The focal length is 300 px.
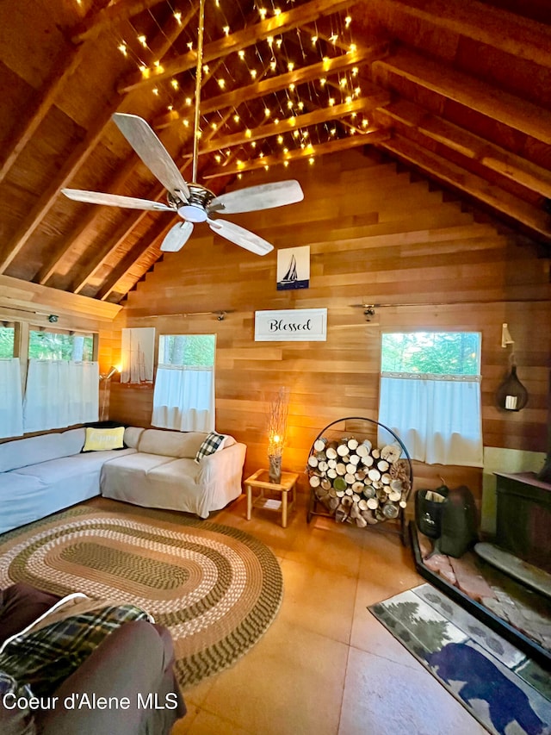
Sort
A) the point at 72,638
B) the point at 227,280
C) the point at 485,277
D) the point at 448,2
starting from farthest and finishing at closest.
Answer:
the point at 227,280 → the point at 485,277 → the point at 448,2 → the point at 72,638

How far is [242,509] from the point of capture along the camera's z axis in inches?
144

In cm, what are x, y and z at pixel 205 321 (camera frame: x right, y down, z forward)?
(-101, -66, 439)

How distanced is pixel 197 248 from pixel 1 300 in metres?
2.49

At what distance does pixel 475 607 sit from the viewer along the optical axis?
2.11 metres

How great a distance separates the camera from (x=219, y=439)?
3744mm

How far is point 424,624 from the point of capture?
2.03 m

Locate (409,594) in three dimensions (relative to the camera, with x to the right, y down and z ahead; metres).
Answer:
(1.01, 1.72, 2.30)

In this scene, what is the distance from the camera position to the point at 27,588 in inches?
55.4

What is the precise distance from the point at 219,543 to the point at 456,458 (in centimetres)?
253

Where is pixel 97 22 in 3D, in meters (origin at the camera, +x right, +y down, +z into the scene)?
(-1.22, -2.37, 2.10)

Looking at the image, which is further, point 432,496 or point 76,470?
point 76,470

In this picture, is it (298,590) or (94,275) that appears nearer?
(298,590)

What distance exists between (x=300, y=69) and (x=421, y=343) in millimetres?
2685

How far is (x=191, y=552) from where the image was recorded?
2.78 metres

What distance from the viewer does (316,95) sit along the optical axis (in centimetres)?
331

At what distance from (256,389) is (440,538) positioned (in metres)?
2.52

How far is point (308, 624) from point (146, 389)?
152 inches

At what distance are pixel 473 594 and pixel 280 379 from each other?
266cm

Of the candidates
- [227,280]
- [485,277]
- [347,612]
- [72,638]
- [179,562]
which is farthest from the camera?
[227,280]

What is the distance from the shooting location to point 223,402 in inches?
168

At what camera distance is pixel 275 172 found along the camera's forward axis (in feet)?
13.4

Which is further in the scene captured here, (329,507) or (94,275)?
(94,275)
